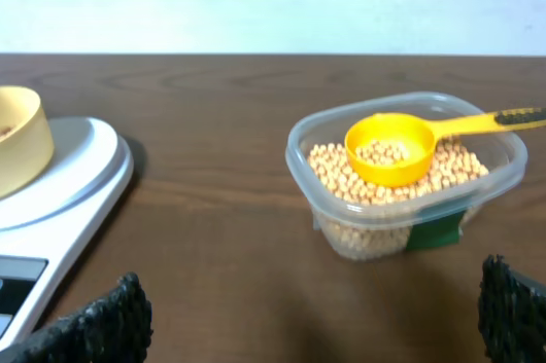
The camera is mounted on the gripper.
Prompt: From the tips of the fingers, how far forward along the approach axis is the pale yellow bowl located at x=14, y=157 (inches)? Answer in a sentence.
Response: The approach depth from the fingertips to the pale yellow bowl located at x=14, y=157 is about 6.0 inches.

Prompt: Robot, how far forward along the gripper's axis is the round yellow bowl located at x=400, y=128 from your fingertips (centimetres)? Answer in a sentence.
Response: The remaining forward travel before the fingers are even with the round yellow bowl located at x=400, y=128 is 18.3 centimetres.

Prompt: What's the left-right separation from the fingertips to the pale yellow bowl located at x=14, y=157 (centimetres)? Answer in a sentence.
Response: The left/right gap between the gripper fingers and the pale yellow bowl located at x=14, y=157 measures 21.0 centimetres to the left.

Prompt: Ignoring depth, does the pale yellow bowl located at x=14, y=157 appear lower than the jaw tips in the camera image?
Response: No.

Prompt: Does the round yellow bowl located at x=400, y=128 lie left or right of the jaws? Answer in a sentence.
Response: The round yellow bowl located at x=400, y=128 lies to the gripper's right.

